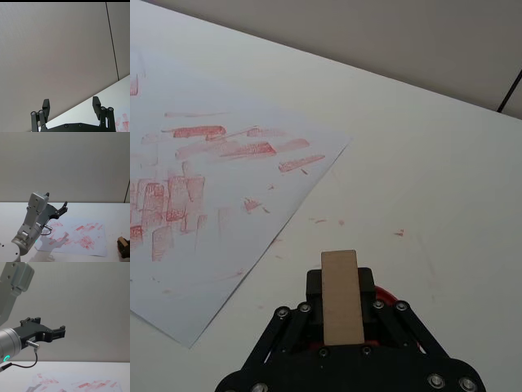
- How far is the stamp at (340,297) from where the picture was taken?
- About 14.4 cm.
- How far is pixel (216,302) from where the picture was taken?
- About 18.9 cm.
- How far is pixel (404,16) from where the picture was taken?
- About 34.5 cm.
